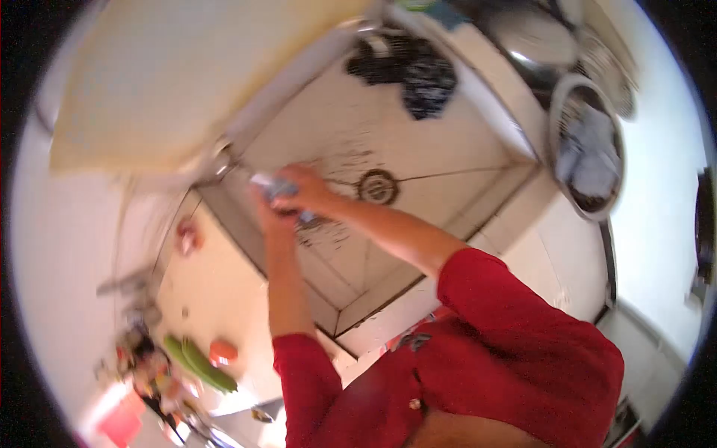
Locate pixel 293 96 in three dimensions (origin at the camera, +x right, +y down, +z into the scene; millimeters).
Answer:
(-191, -345, 516)

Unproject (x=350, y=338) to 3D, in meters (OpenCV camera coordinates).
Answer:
(-0.039, 0.292, 0.548)

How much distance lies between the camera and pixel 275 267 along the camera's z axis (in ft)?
1.258

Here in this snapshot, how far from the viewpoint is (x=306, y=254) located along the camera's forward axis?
62.9cm

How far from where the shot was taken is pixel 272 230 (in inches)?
16.16

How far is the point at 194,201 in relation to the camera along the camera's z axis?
471mm

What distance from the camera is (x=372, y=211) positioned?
1.198ft

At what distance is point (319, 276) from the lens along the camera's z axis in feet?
2.111

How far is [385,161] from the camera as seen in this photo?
0.574 metres

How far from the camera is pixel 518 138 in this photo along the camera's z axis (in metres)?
0.422

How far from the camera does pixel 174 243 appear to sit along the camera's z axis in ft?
1.601

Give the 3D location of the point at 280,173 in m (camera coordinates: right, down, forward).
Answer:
(-0.169, -0.105, 0.426)

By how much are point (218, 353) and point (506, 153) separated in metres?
1.074
